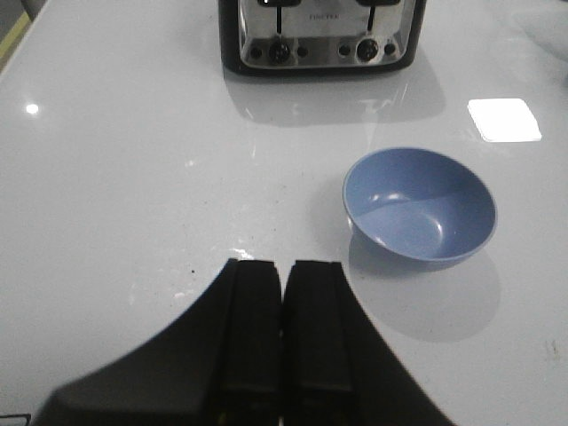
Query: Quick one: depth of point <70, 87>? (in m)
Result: 0.584 meters, roughly.
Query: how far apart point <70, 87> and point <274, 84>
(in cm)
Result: The distance is about 27.1 centimeters.
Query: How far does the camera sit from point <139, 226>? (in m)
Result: 0.435 meters or so.
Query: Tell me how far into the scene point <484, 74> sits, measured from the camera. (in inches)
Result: The depth is 24.0 inches.
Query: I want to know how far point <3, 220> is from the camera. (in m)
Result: Its depth is about 0.440 meters.
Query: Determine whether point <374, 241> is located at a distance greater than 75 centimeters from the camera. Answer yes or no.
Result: no
